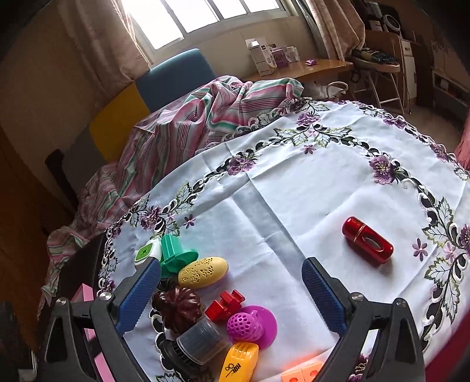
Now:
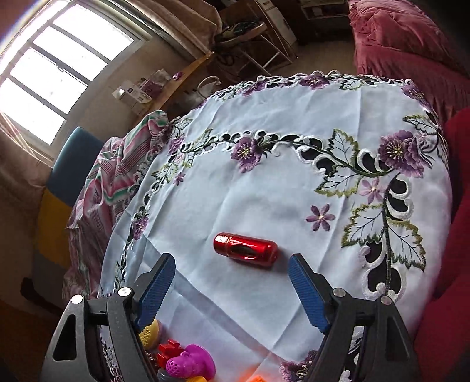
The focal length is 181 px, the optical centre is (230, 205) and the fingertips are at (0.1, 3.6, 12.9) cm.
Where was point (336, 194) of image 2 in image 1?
[432, 240]
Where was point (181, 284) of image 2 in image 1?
[282, 241]
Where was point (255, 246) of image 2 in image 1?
[382, 242]
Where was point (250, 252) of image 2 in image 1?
[375, 245]
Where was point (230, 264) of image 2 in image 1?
[344, 246]
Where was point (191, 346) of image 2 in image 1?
[257, 307]
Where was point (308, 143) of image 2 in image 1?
[427, 194]
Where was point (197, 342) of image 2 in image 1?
[267, 305]
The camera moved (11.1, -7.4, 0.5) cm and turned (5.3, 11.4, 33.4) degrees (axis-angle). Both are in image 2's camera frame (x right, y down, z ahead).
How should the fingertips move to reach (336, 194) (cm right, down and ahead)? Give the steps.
Same point in image 1: (432, 240)
Lens distortion: too large to triangulate
Estimated depth: about 15.8 cm
Right of the camera: about 10.6 cm
Down from the camera: about -1.1 cm
Offset = (right, down, depth) - fingertips = (10.6, -1.1, 15.8) - (0.1, 3.6, 12.9) = (10.5, -4.7, 2.9) cm
Between the fingers? no
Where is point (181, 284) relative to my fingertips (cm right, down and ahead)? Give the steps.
Same point in image 1: (282, 241)
Lens distortion: too large to triangulate
Estimated depth: about 23.0 cm
Right of the camera: about -6.9 cm
Down from the camera: about 11.0 cm
Offset = (right, down, depth) - fingertips = (-6.9, 11.0, 23.0) - (0.1, 3.6, 12.9) = (-7.0, 7.4, 10.1) cm
Between the fingers? no
